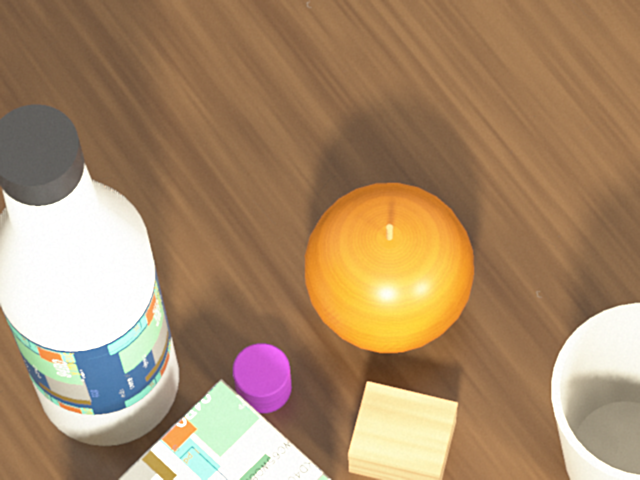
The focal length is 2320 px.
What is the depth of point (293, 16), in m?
1.048
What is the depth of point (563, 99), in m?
1.029
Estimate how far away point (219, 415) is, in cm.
90.5
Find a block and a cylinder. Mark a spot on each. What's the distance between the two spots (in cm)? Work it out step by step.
Block: pixel (401, 435), depth ≈ 94.3 cm
Cylinder: pixel (262, 377), depth ≈ 95.8 cm
Difference across the image ≈ 6.1 cm
Depth difference = 95.8 - 94.3 = 1.5 cm
Straight-line distance = √(difference across the image² + depth difference²) = √(6.1² + 1.5²) = 6.3 cm
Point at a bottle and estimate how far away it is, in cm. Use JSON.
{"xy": [80, 286], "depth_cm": 82.9}
